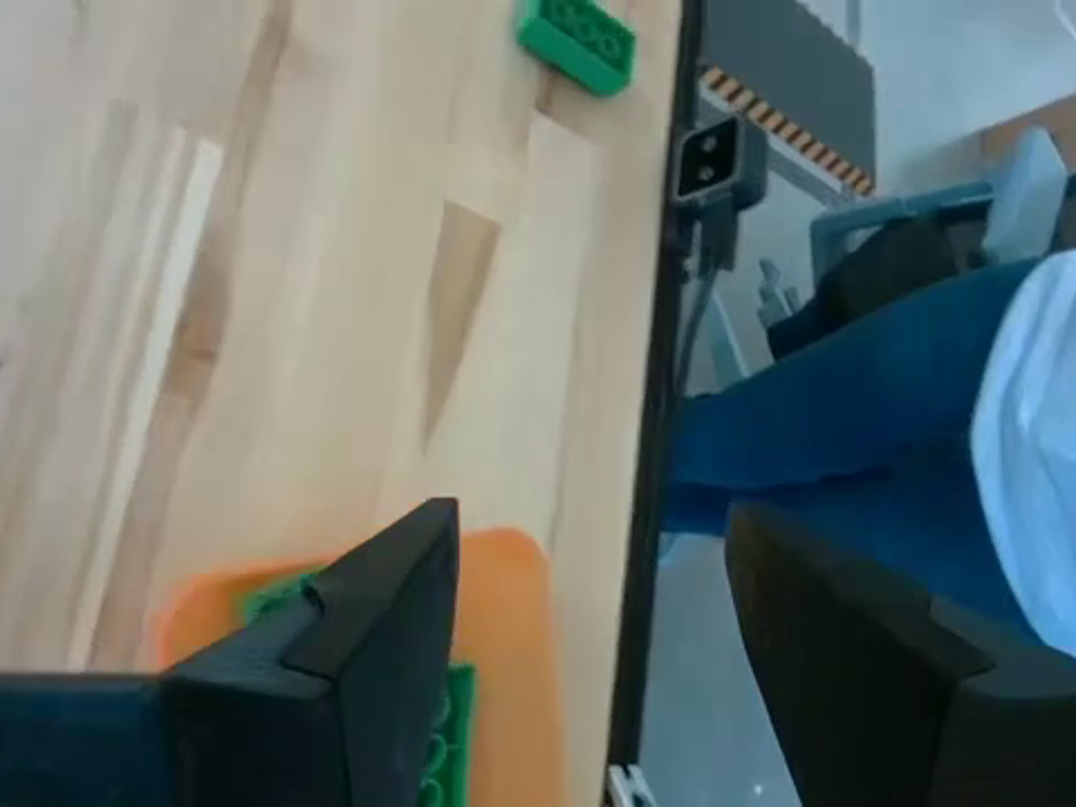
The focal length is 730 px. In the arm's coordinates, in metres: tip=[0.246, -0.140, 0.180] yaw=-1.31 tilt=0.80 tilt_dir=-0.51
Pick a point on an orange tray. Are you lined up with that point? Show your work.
Orange tray: pixel (505, 608)
Going straight down, the gripper lands at: (256, 546)
Gap right in the image ≈ 0.081 m
Gap up in the image ≈ -0.023 m
Image right, in the arm's axes = (cos(yaw), sin(yaw)) = (cos(-1.31), sin(-1.31)) = (0.258, -0.966)
Image up, in the arm's axes = (-sin(yaw), cos(yaw)) = (0.966, 0.258)
Move = gap right × image right + gap up × image up = 0.081 × (0.258, -0.966) + (-0.023) × (0.966, 0.258) = (-0.001, -0.084) m
Target = tip + move = (0.246, -0.140) + (-0.001, -0.084) = (0.245, -0.224) m
Distance to move = √((-0.001)² + (-0.084)²) = 0.084 m
Lined up (within 0.02 m)? 0.084 ≥ 0.02, so no
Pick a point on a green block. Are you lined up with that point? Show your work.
Green block: pixel (574, 36)
Going straight down, the gripper lands at: (256, 546)
Gap right in the image ≈ 0.128 m
Gap up in the image ≈ 0.252 m
Image right, in the arm's axes = (cos(yaw), sin(yaw)) = (cos(-1.31), sin(-1.31)) = (0.258, -0.966)
Image up, in the arm's axes = (-sin(yaw), cos(yaw)) = (0.966, 0.258)
Move = gap right × image right + gap up × image up = 0.128 × (0.258, -0.966) + 0.252 × (0.966, 0.258) = (0.276, -0.059) m
Target = tip + move = (0.246, -0.140) + (0.276, -0.059) = (0.522, -0.199) m
Distance to move = √(0.276² + (-0.059)²) = 0.282 m
Lined up (within 0.02 m)? 0.282 ≥ 0.02, so no
